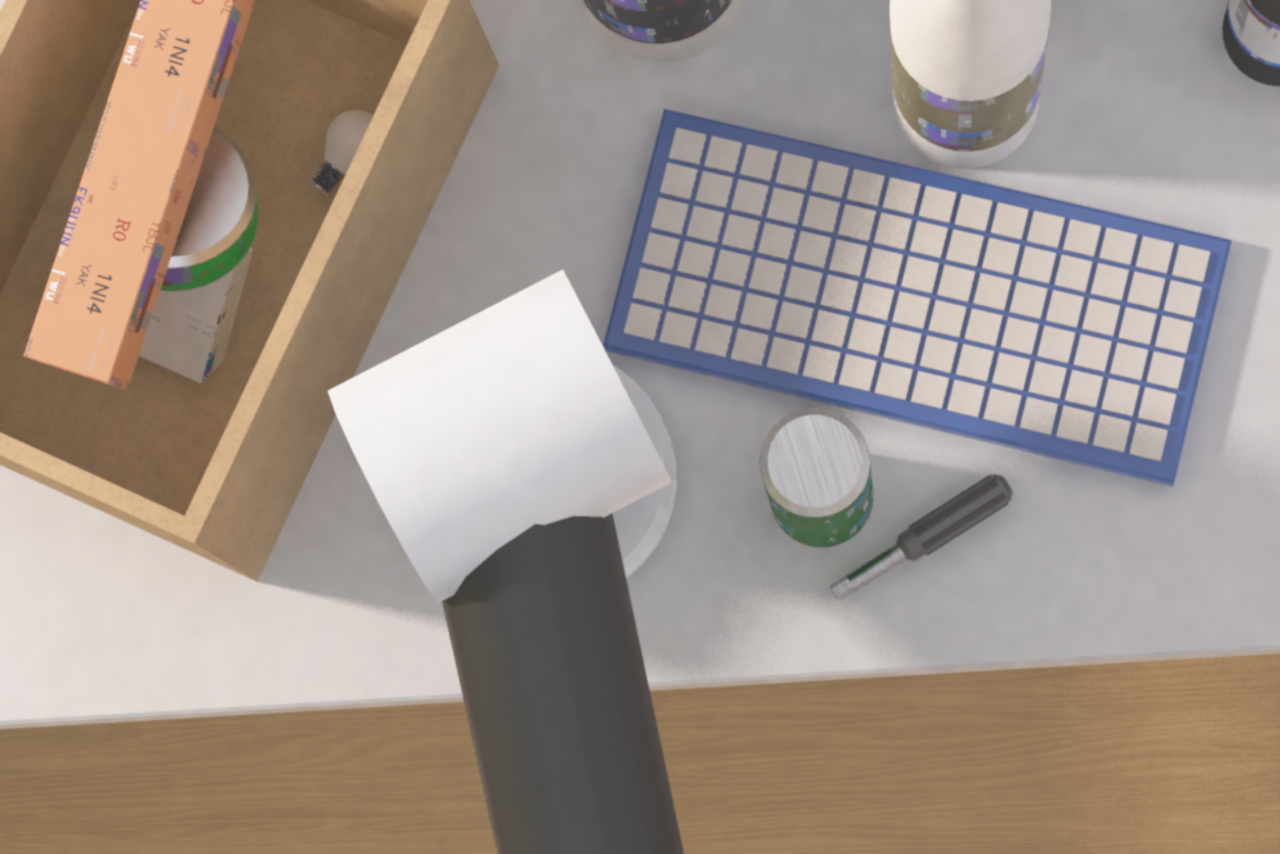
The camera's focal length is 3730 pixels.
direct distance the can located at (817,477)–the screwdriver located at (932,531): 0.4ft
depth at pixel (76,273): 6.0ft
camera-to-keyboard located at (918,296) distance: 6.3ft
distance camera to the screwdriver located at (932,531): 6.2ft
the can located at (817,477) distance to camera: 5.9ft
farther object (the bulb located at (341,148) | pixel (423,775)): pixel (423,775)
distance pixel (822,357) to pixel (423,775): 2.7ft
